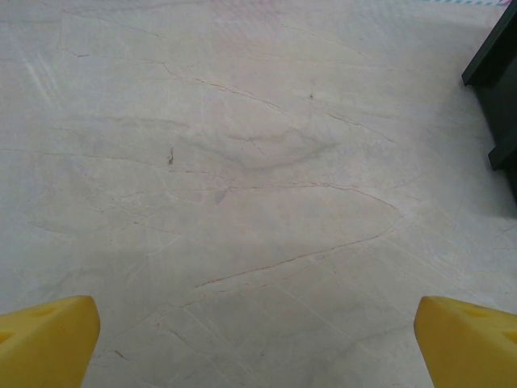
**What's the depth to the black bin seen at (501, 90) (centimetres)?**
I'd say 21.6 cm.

**Do you need to move left to be aligned with the black bin seen at (501, 90)?**
No

